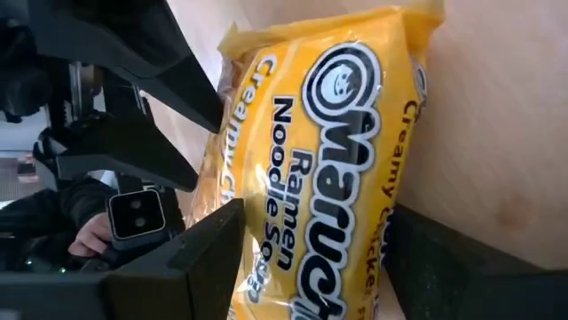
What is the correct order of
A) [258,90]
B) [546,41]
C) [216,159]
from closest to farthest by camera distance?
1. [546,41]
2. [258,90]
3. [216,159]

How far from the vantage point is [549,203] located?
70 millimetres

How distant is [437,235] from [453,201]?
0.02 m

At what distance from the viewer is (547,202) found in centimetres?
7.0

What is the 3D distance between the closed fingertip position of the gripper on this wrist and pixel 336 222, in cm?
3.4

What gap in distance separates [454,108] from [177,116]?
21.6 centimetres

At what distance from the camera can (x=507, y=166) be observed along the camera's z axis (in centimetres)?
7.5

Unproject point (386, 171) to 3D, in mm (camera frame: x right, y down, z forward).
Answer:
(25, 3, 70)

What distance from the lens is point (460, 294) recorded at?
0.06 meters

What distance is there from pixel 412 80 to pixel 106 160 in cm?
16.3

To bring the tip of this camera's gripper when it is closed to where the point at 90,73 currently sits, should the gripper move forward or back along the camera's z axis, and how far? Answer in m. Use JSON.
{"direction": "forward", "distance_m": 0.058}

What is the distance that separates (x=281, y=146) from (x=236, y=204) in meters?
0.02

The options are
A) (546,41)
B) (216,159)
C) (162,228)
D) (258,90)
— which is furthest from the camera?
(162,228)

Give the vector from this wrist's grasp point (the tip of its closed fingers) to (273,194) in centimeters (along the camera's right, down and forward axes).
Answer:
(-1.4, -0.8, -1.8)

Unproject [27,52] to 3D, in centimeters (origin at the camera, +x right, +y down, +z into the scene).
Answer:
(-12.7, -5.3, 14.2)

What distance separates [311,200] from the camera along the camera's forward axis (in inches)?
3.19

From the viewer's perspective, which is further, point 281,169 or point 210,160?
point 210,160

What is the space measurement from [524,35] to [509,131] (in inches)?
0.91

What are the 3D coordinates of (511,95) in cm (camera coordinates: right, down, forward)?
(5.8, -1.6, 7.3)

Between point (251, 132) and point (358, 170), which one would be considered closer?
point (358, 170)

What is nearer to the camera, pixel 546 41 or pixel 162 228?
pixel 546 41

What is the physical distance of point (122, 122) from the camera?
0.576 ft

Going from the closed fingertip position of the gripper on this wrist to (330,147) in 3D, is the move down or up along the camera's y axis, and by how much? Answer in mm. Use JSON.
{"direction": "up", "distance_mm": 22}

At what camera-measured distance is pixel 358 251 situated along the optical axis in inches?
2.89

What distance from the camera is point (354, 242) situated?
0.07 m

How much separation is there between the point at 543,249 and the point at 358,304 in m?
0.05

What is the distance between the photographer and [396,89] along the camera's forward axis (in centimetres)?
6.8
